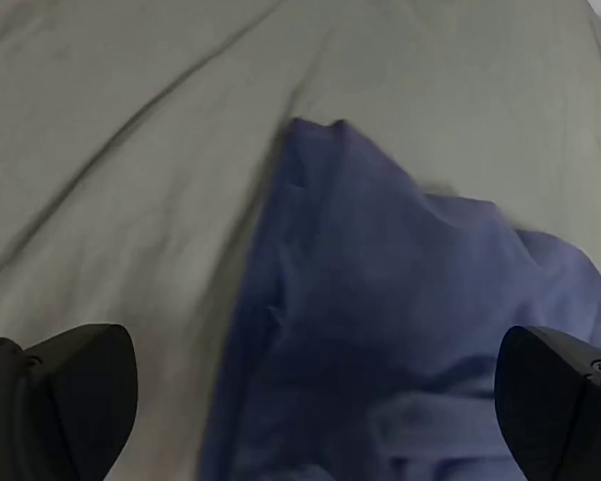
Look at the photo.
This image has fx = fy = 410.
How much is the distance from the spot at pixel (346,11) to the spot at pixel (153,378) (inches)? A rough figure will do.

It comes to 8 in.

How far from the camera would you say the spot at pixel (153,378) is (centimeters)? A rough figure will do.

It's roughly 11 cm from the lens.

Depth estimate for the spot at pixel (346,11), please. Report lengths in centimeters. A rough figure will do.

The camera is 19 cm from the spot at pixel (346,11).

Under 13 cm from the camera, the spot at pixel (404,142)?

no

